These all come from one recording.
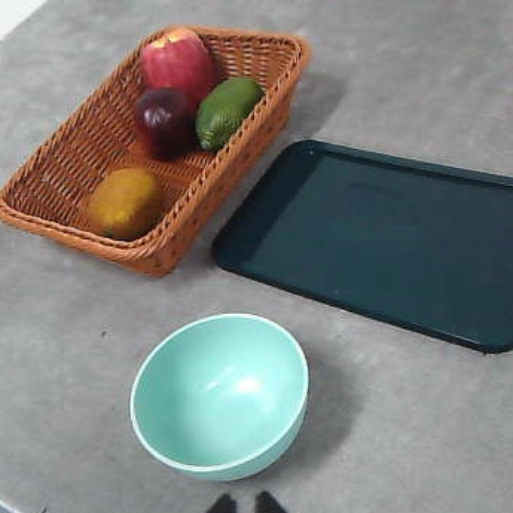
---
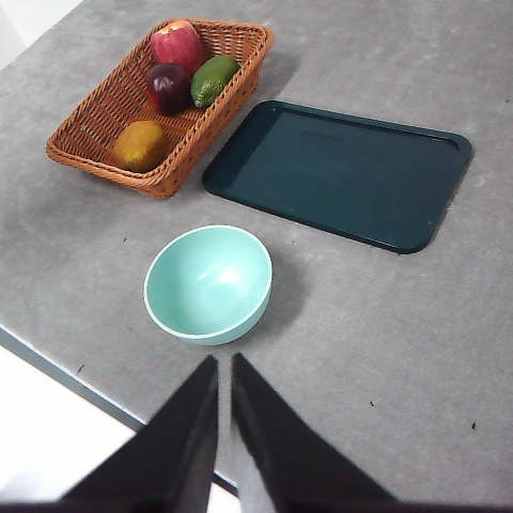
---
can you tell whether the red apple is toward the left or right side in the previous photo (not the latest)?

Left

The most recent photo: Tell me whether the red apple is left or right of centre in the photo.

Left

